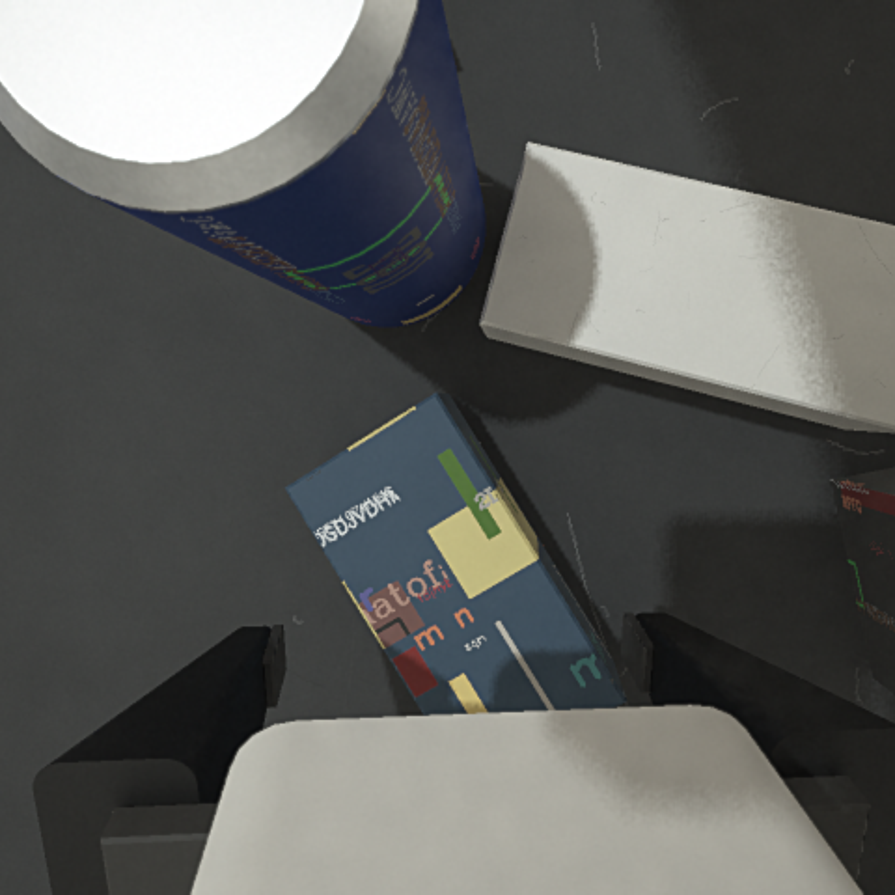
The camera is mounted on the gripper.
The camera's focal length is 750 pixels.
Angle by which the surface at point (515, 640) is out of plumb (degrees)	90°
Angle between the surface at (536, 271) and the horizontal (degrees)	0°
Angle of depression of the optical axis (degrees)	83°
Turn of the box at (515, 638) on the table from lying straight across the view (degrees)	58°
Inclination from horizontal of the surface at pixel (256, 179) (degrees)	45°
